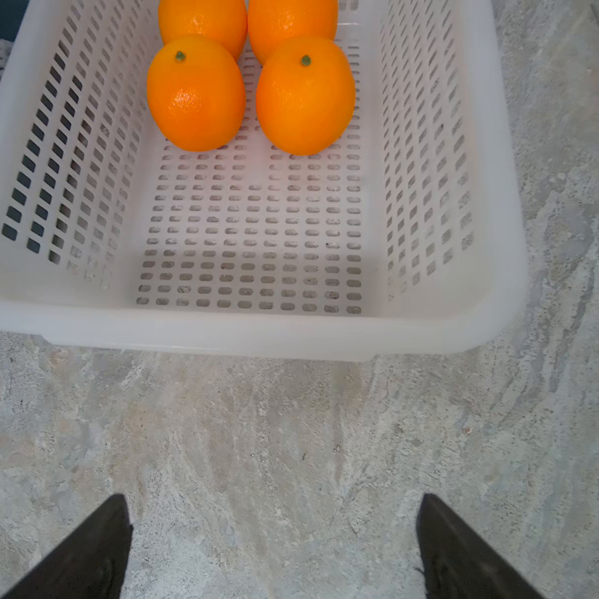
Input: In the real world, how wide is the orange at pixel (307, 84)? No need to be exact.
Output: Approx. 7 cm.
Input: So how far away from us is the white basket at pixel (354, 252) in this picture? No need to be exact.
Output: Approx. 26 cm.
